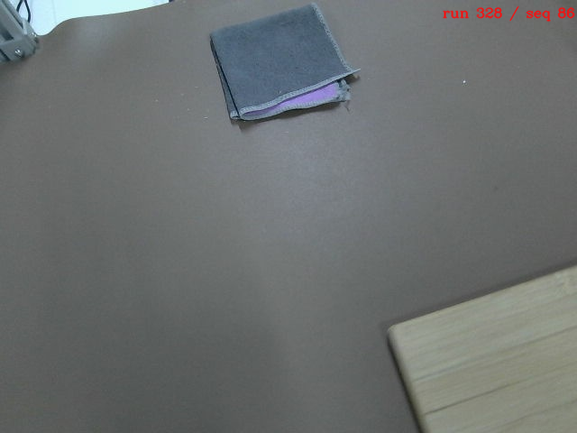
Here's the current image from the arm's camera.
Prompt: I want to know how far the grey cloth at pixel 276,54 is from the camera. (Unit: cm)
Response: Roughly 43.8 centimeters

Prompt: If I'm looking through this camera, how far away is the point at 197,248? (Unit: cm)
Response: Roughly 36.6 centimeters

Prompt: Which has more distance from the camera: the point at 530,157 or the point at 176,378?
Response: The point at 530,157

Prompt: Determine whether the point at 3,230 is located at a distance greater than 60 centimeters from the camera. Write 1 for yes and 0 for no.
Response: 0

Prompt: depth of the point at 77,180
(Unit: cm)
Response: Roughly 39.7 centimeters

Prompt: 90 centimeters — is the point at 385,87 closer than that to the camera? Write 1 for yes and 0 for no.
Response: 1

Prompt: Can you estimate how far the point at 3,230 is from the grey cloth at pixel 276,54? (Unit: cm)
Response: Roughly 31.3 centimeters

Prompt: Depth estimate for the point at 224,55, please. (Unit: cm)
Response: Roughly 44.1 centimeters

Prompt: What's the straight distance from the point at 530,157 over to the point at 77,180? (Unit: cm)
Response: Roughly 43.0 centimeters

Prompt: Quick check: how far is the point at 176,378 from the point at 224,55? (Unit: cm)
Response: Roughly 31.9 centimeters

